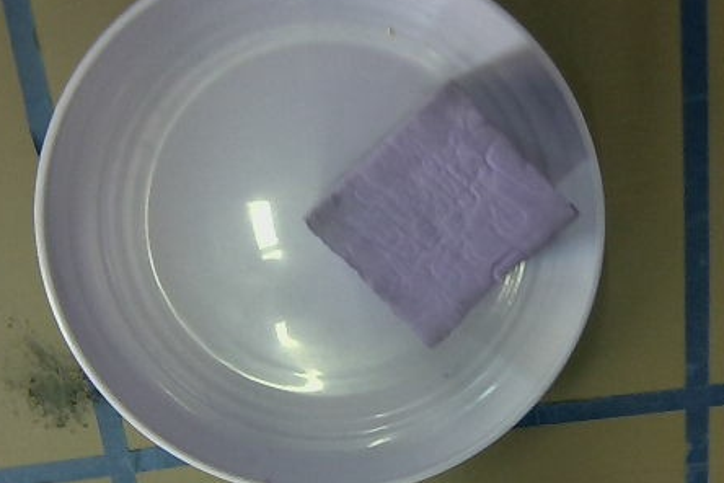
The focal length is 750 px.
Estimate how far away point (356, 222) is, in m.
0.23
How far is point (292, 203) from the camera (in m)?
0.28
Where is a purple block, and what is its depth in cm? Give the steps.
Pixel: (445, 209)
Edge pixels: (368, 284), (511, 145)
Size in pixels = sqrt((511 - 368)^2 + (284 - 145)^2) = 199 px
Physical size: about 6.0 cm
Distance = focal length * physical size / size in pixels = 750 * 6.0 / 199 = 22.6 cm
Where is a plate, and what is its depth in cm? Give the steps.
Pixel: (217, 111)
Edge pixels: (35, 218), (602, 218)
Size in pixels = 602 - 35 = 567 px
Physical size: about 19.8 cm
Distance = focal length * physical size / size in pixels = 750 * 19.8 / 567 = 26.2 cm
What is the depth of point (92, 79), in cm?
25.1
